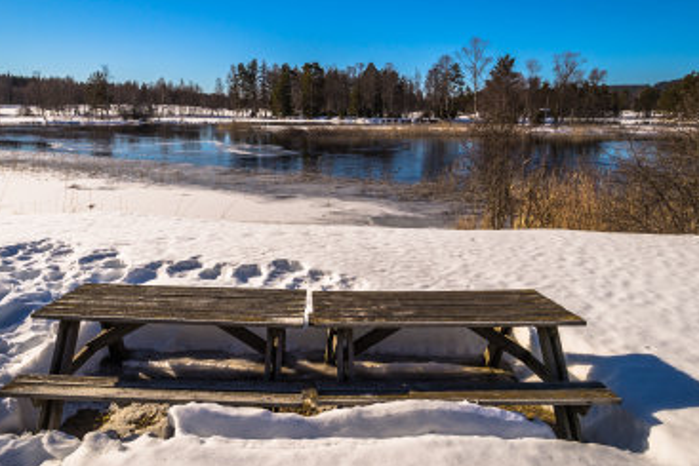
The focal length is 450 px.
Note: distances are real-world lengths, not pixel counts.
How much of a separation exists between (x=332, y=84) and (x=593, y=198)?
72613 mm

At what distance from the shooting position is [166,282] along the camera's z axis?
4979 mm

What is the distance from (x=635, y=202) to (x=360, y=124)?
2280 inches

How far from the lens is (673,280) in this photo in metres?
5.49

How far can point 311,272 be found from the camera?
5.48m

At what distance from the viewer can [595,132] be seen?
4944 cm

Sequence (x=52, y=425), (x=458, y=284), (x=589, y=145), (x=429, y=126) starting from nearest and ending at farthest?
(x=52, y=425) < (x=458, y=284) < (x=589, y=145) < (x=429, y=126)

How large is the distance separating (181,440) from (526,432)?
76.7 inches

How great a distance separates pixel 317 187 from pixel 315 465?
49.1 feet

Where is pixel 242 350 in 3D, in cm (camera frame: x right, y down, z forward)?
(-97, 105, 401)

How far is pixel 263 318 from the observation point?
3.09 m

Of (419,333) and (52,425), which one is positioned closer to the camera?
(52,425)

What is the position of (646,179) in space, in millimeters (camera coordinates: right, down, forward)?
(5822, -1074, 9545)

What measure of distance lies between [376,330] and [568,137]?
45.4 metres

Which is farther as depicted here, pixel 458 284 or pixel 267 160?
pixel 267 160

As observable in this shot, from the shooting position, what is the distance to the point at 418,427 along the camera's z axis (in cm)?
263

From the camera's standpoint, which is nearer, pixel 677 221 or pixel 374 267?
pixel 374 267

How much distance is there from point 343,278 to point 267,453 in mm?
3128

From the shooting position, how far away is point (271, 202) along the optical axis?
13.2 meters

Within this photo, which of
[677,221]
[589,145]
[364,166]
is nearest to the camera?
[677,221]

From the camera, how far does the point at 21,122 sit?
205 ft

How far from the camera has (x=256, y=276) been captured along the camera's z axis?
539 centimetres

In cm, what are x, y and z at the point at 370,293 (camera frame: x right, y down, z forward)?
(15, 49, 370)
